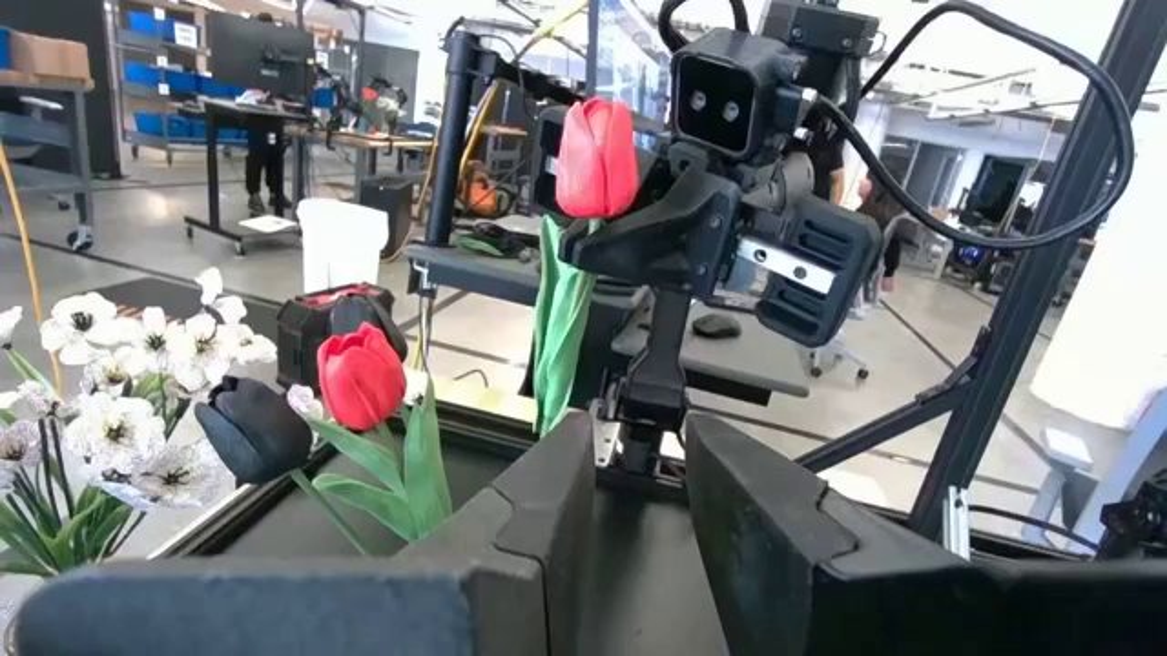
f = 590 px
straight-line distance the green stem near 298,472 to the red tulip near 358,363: 6 cm
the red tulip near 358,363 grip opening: 3 cm
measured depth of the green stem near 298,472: 26 cm
